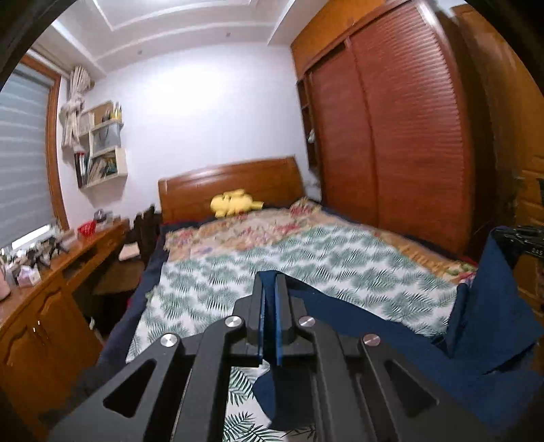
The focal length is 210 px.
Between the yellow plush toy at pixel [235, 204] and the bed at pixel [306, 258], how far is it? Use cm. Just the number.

101.4

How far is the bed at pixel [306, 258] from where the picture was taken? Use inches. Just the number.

40.0

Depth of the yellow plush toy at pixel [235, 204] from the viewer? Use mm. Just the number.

1830

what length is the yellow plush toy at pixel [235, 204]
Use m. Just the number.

0.402

